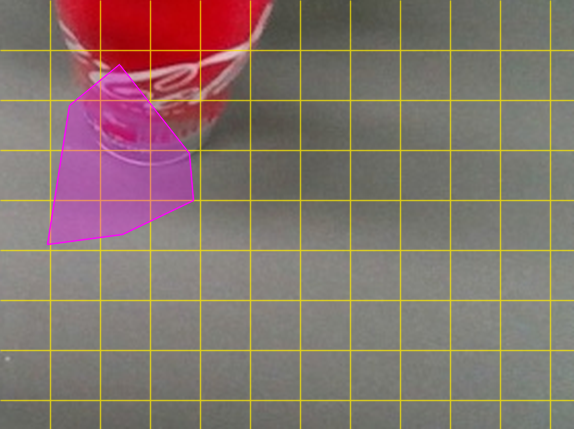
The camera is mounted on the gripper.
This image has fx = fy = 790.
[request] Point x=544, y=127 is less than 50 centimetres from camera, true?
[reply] Yes
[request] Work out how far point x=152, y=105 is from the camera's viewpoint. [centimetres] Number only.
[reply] 19
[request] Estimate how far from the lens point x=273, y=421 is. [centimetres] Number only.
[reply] 28
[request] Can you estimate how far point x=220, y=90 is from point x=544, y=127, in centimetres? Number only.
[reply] 15
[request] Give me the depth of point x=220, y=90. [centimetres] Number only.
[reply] 20
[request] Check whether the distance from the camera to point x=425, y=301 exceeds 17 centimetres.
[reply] Yes
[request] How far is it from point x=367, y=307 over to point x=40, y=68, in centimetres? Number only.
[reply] 14
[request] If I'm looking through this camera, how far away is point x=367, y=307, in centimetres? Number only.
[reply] 29
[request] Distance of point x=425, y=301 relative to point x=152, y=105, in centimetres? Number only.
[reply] 14
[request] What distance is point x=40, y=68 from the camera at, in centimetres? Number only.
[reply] 27
